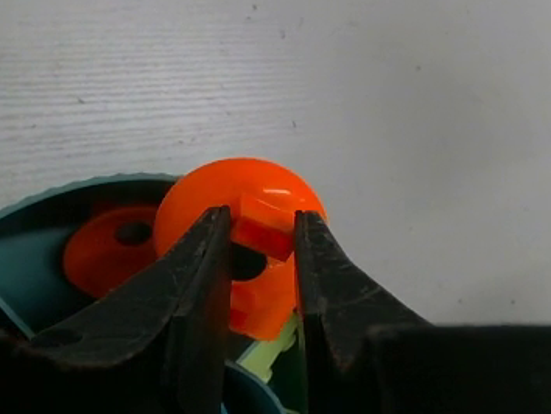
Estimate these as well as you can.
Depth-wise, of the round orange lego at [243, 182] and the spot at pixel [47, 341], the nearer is the spot at pixel [47, 341].
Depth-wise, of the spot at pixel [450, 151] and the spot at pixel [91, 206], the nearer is the spot at pixel [91, 206].
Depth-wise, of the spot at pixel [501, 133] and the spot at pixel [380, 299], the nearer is the spot at pixel [380, 299].
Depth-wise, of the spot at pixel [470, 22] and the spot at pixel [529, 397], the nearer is the spot at pixel [529, 397].
